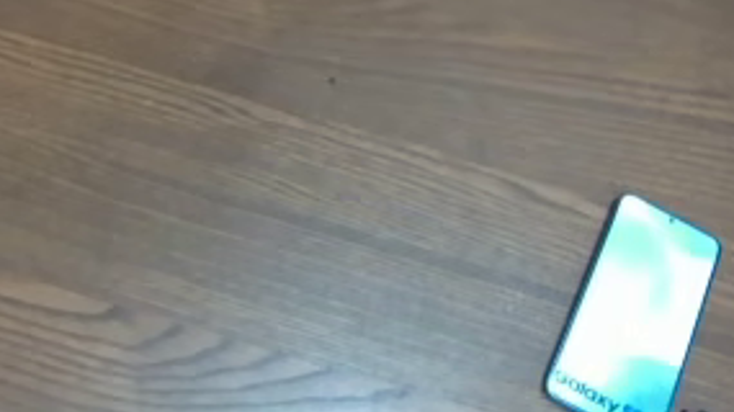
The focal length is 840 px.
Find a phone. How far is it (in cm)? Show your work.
Position in the image: (647, 284)
Edges: (578, 298), (689, 341)
Size in the image = √((689 − 578)² + (341 − 298)²) = 119 px
Actual size ≈ 7.6 cm
Distance = focal length × actual size / size in the image = 840 × 7.6 / 119 = 53.6 cm
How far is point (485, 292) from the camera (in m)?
0.539
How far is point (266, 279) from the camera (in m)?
0.523
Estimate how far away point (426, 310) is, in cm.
52.8
